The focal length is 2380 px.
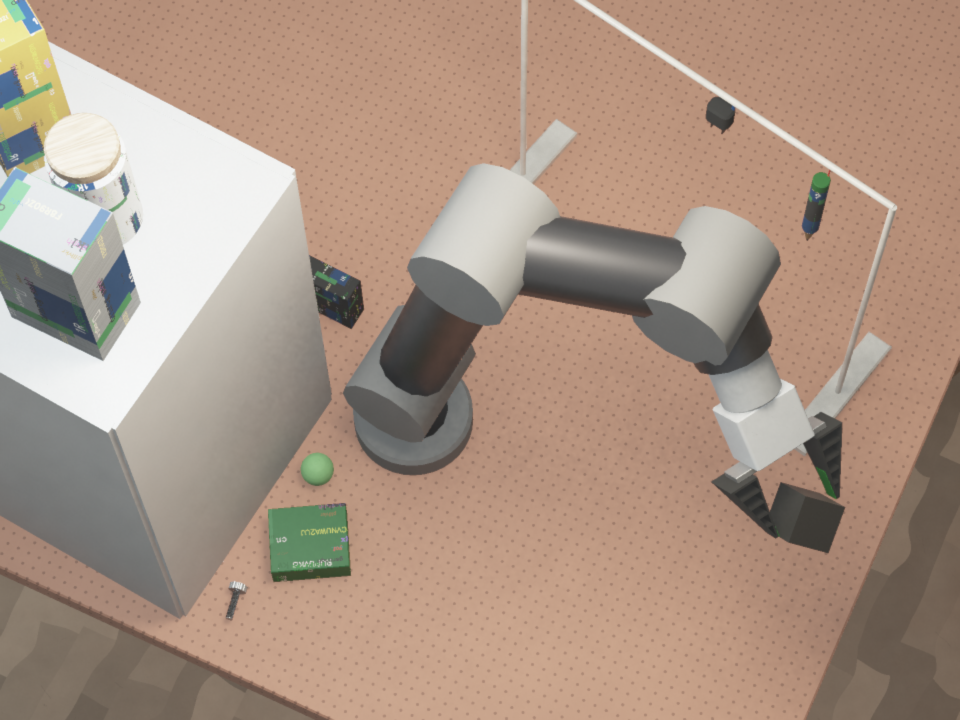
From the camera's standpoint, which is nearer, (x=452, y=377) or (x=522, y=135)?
(x=452, y=377)

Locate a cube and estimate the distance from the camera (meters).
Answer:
[806,517], 2.192 meters

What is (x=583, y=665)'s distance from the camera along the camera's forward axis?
2.436 metres

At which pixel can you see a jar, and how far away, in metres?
[94,168], 1.978 metres

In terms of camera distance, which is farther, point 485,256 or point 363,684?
point 363,684

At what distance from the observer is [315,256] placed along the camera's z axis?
263.9cm

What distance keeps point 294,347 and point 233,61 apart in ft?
1.708

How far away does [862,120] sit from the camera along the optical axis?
2.705 m

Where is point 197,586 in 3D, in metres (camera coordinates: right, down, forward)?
(-0.290, 0.233, 2.449)

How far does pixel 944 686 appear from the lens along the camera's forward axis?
3347mm

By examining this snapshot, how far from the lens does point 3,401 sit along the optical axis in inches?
83.48

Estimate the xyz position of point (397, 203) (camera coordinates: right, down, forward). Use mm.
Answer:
(-92, -175, 2667)

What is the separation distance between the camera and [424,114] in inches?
106.90

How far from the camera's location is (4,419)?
2171 mm

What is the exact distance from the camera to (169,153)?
213.6 centimetres

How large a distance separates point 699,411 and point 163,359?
2.357 feet

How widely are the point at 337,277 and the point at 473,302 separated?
0.503 metres

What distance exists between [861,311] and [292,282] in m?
0.569

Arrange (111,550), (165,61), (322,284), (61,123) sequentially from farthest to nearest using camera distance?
(165,61), (322,284), (111,550), (61,123)
